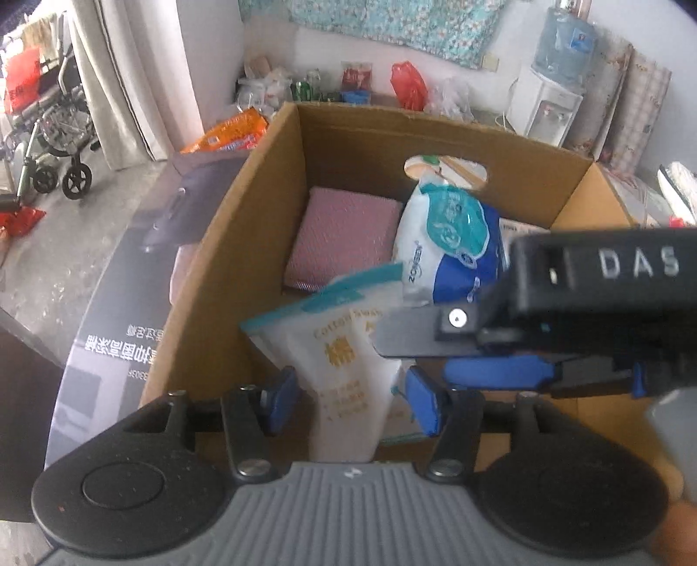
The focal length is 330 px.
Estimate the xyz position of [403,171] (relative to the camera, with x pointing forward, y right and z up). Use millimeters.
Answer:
(279, 44, 115)

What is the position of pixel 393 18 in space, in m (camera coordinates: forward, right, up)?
(1.141, 0.185, 1.333)

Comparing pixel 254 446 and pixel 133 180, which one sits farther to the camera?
pixel 133 180

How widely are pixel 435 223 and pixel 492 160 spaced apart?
85 mm

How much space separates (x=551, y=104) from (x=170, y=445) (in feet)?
5.829

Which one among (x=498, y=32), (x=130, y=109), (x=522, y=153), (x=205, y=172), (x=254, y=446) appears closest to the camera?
(x=254, y=446)

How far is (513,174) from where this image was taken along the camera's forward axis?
26.2 centimetres

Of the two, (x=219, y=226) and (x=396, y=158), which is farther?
(x=396, y=158)

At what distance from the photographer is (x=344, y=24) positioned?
1.189m

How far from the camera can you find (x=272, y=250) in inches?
8.99

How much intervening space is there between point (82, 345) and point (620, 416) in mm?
505

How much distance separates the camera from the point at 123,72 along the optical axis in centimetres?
77.5

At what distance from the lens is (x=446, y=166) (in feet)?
0.884

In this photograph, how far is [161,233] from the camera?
369mm

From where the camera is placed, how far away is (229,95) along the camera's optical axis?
48.90 inches

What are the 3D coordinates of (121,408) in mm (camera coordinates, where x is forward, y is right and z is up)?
(248, -224, -104)

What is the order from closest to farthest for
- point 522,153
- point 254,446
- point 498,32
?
1. point 254,446
2. point 522,153
3. point 498,32

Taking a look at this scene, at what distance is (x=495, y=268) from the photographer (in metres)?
0.257

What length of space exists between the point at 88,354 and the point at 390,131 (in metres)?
0.376

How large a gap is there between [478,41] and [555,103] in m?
0.475

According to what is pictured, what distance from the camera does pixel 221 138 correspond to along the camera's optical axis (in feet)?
3.716

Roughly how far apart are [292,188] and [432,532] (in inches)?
10.06
